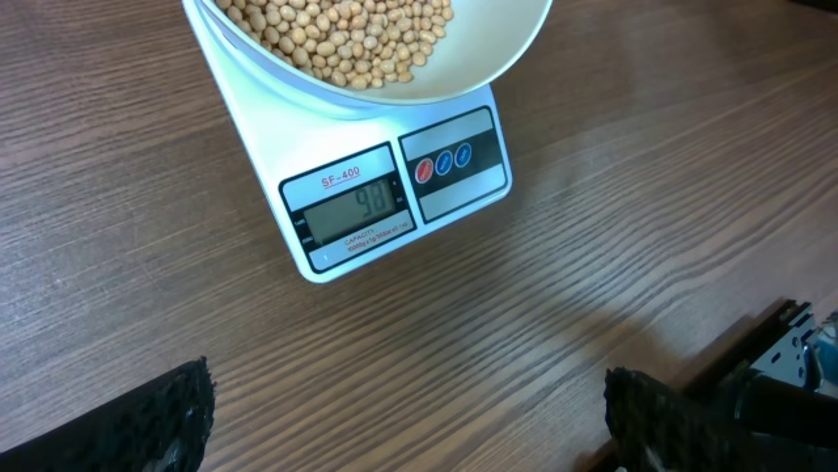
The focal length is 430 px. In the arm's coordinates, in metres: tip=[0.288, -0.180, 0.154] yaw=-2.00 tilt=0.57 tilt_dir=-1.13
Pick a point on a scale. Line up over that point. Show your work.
Scale: pixel (371, 178)
Going straight down, the gripper lands at: (308, 285)
Error right in the picture: about 0.032 m
Error up in the picture: about 0.063 m
Picture right, in the arm's axes = (cos(yaw), sin(yaw)) = (cos(-2.00), sin(-2.00)) = (-0.416, -0.909)
Picture up, in the arm's axes = (-sin(yaw), cos(yaw)) = (0.909, -0.416)
Move = error right * picture right + error up * picture up = 0.032 * (-0.416, -0.909) + 0.063 * (0.909, -0.416) = (0.044, -0.055) m
New position = tip + move = (0.288, -0.180) + (0.044, -0.055) = (0.332, -0.235) m
Distance to move = sqrt(0.044^2 + (-0.055)^2) = 0.070 m
Lined up before moving (within 0.02 m)? 0.070 >= 0.02, so no
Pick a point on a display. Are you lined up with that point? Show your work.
Display: pixel (342, 215)
Going straight down, the gripper lands at: (308, 285)
Error right in the picture: about 0.016 m
Error up in the picture: about 0.042 m
Picture right, in the arm's axes = (cos(yaw), sin(yaw)) = (cos(-2.00), sin(-2.00)) = (-0.416, -0.909)
Picture up, in the arm's axes = (-sin(yaw), cos(yaw)) = (0.909, -0.416)
Move = error right * picture right + error up * picture up = 0.016 * (-0.416, -0.909) + 0.042 * (0.909, -0.416) = (0.032, -0.032) m
New position = tip + move = (0.288, -0.180) + (0.032, -0.032) = (0.320, -0.212) m
Distance to move = sqrt(0.032^2 + (-0.032)^2) = 0.045 m
Lined up (within 0.02 m)? 0.045 >= 0.02, so no
